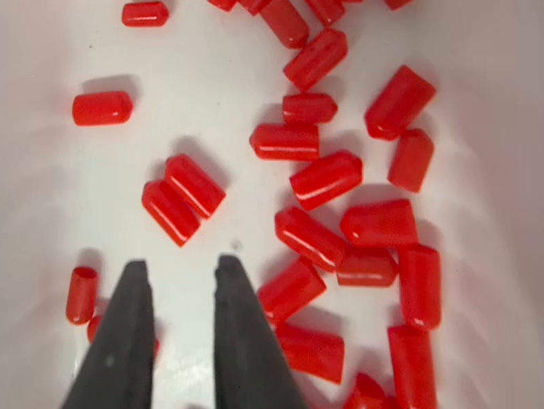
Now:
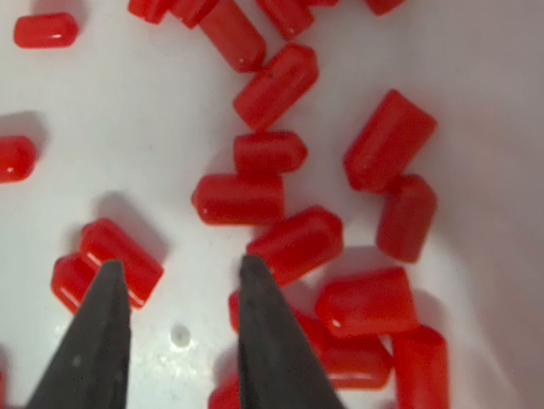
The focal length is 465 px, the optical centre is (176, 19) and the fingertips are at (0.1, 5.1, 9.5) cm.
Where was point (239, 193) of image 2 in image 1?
[285, 138]
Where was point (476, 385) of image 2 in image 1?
[461, 287]
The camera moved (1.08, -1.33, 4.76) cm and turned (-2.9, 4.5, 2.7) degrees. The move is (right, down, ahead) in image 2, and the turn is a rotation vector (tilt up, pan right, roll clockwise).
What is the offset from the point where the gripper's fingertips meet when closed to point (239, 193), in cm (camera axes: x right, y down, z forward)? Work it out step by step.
Same point in image 1: (285, 138)
Lens distortion: small
Without the rotation = (285, 138) rotated by (2.9, -4.5, -2.7) degrees = (251, 107)
Parallax in y = 107 - 193 = -86 px
Pixels from centre = 107 - 19 = 88 px
Depth = (focal length * move down - pixels from centre * move ahead) / parallax = (465 * (-1.33) - 88 * 4.76) / (-86) = (-618.45 - 418.88) / (-86) = -1037.33 / (-86) = 12.1 cm
Right of the camera ~ 1.6 cm
Down from the camera ~ 4.2 cm
From the fingertips = (right, down, depth) - fingertips = (1.6, 4.2, 12.1) - (0.1, 5.1, 9.5) = (1.5, -0.9, 2.6) cm
Between the fingers? no
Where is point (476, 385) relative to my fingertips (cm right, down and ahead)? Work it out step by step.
Same point in image 1: (461, 287)
Lens distortion: small
Without the rotation = (461, 287) rotated by (2.9, -4.5, -2.7) degrees = (417, 234)
Parallax in y = 234 - 385 = -151 px
Pixels from centre = 234 - 19 = 215 px
Depth = (focal length * move down - pixels from centre * move ahead) / parallax = (465 * (-1.33) - 215 * 4.76) / (-151) = (-618.45 - 1023.4) / (-151) = -1641.85 / (-151) = 10.9 cm
Right of the camera ~ 7.0 cm
Down from the camera ~ 8.0 cm
From the fingertips = (right, down, depth) - fingertips = (7.0, 8.0, 10.9) - (0.1, 5.1, 9.5) = (6.9, 2.9, 1.4) cm
Between the fingers? no
